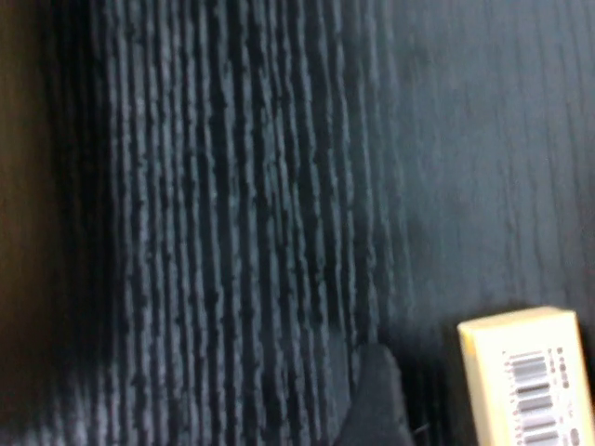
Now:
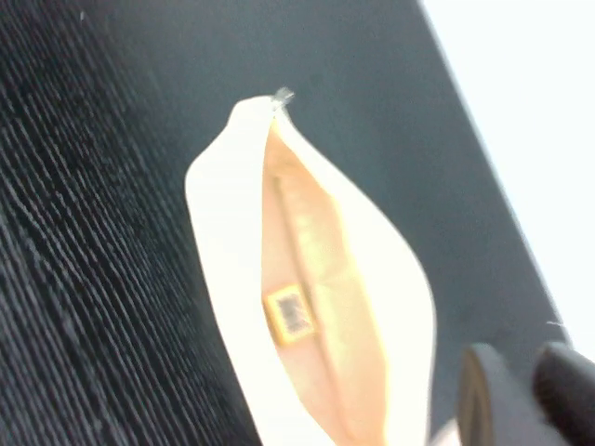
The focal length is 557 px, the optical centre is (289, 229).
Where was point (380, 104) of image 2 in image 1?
out of view
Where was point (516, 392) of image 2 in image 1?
on the gripper
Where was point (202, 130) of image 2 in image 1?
out of view
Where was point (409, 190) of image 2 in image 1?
out of view
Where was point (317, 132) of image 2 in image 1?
out of view
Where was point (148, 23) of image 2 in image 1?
out of view
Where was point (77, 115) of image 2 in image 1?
out of view
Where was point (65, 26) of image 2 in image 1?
out of view
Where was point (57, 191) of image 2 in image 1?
out of view
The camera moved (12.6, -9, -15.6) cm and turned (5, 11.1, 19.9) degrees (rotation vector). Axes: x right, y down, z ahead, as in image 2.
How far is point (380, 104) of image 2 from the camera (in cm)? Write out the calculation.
In image 1: out of view, so can't triangulate
Estimated depth ≈ 36.2 cm
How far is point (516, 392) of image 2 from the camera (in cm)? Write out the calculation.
In image 1: it moves with the camera, so can't triangulate
Estimated depth ≈ 9.1 cm
